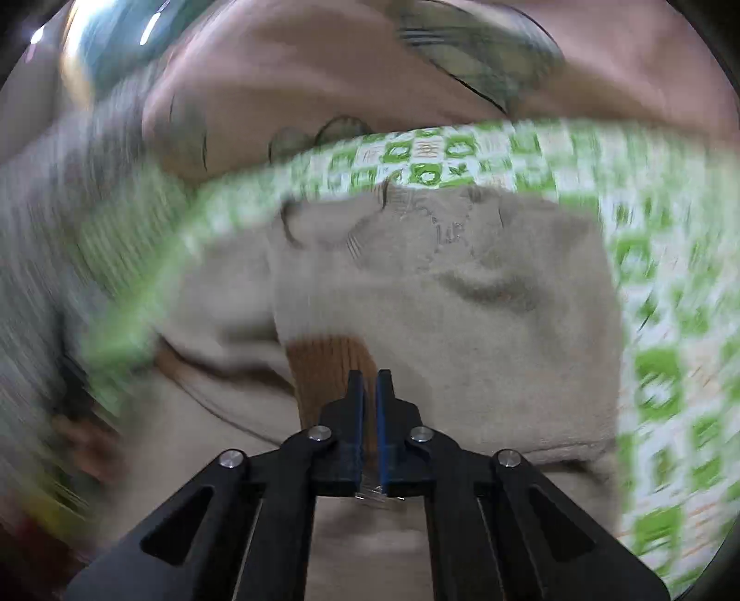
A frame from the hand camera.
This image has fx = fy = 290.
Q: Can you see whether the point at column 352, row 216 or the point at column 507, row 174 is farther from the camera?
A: point at column 352, row 216
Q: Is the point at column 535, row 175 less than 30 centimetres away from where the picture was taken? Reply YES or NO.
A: YES
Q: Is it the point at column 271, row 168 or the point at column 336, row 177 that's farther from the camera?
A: point at column 271, row 168
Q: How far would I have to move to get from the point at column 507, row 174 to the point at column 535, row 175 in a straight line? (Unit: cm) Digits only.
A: 2.9
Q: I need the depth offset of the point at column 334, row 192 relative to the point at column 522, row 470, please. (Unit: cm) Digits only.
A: 27.3
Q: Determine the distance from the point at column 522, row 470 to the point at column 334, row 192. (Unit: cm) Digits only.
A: 34.1
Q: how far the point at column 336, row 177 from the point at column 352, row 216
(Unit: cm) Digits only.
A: 10.0
